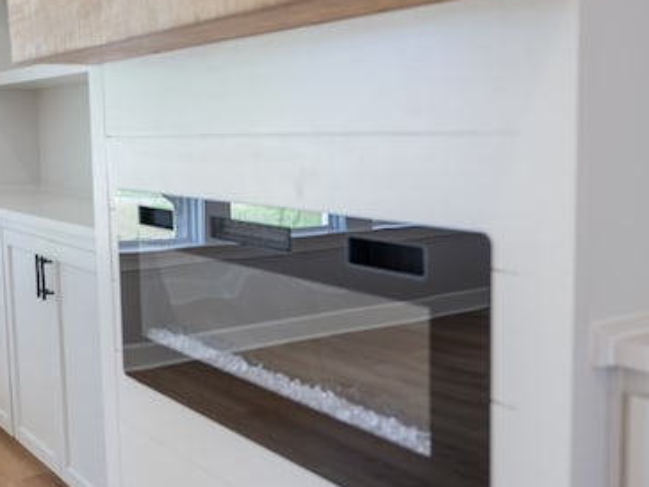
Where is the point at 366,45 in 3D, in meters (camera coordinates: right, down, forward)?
(0.06, -0.28, 1.26)

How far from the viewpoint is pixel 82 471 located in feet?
8.52

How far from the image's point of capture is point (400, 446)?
128 centimetres

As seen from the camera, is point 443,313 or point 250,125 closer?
point 443,313

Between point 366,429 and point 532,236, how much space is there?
1.55 ft

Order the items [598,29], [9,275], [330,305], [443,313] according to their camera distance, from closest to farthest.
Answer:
[598,29]
[443,313]
[330,305]
[9,275]

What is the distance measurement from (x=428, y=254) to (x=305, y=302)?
36 cm

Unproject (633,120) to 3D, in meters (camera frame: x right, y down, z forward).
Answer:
(0.37, -0.15, 1.05)

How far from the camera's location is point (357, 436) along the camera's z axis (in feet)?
4.49

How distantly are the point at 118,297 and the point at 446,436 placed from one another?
1122mm

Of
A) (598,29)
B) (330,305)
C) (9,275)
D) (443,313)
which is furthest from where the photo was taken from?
(9,275)

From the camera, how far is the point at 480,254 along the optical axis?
110 centimetres

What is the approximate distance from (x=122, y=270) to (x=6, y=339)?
128 centimetres

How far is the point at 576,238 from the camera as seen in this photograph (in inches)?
38.9

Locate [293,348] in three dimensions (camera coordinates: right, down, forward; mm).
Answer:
(-54, 183, 1532)

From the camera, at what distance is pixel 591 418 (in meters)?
1.04

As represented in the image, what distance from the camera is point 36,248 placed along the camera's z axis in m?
2.76

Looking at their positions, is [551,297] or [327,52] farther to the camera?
[327,52]

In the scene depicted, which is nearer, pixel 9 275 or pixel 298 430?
pixel 298 430

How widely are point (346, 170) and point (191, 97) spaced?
537mm

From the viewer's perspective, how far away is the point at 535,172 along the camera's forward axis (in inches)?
40.1

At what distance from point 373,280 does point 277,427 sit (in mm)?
398

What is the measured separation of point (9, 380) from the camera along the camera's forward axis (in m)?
3.14
